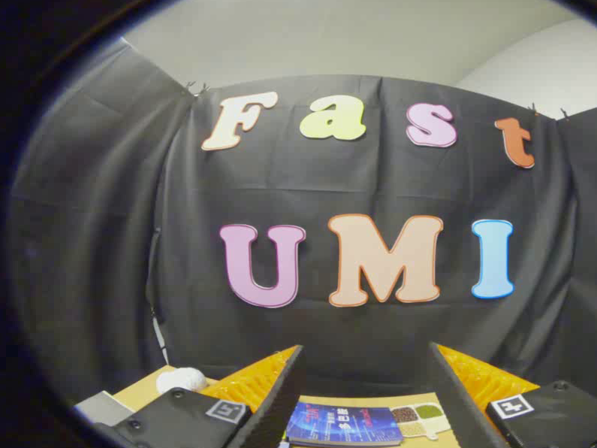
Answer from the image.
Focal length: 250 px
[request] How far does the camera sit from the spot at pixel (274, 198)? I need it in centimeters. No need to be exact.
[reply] 82
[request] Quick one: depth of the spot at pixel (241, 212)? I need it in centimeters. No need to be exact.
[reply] 85
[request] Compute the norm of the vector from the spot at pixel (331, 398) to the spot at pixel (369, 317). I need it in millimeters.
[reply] 320
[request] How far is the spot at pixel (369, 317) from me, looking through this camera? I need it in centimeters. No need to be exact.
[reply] 69
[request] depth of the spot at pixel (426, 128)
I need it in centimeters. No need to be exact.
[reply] 74
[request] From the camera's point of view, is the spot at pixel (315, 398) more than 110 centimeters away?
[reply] no
